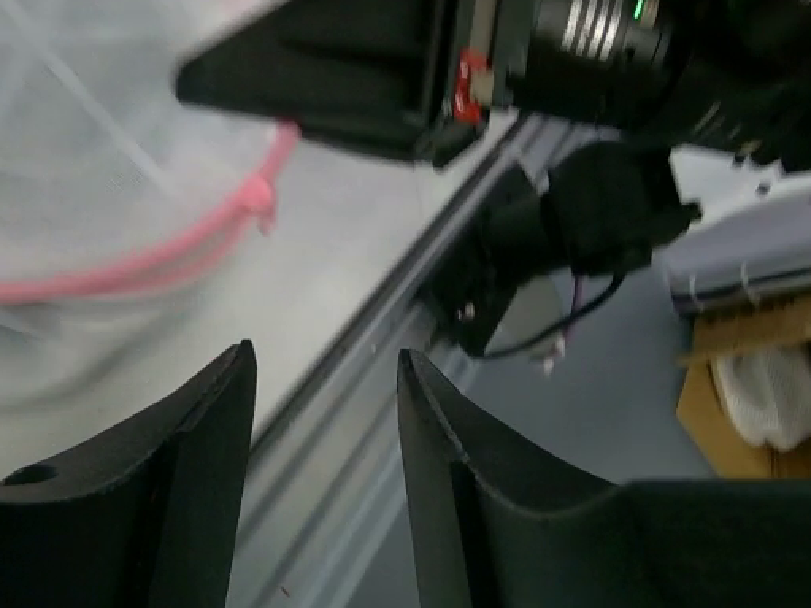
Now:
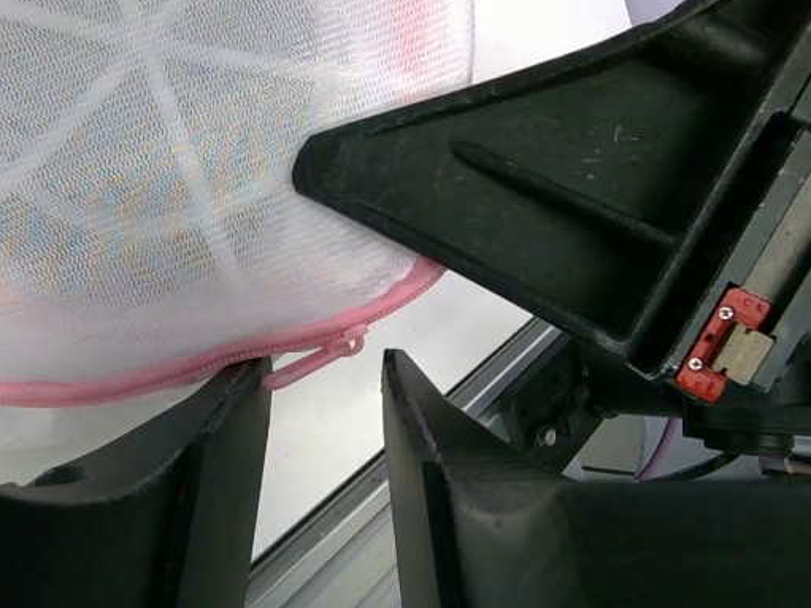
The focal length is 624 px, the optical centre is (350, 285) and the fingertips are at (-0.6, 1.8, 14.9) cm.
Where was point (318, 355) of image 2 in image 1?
[245, 216]
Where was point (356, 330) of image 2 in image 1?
[263, 190]
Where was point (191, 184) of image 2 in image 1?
[106, 127]
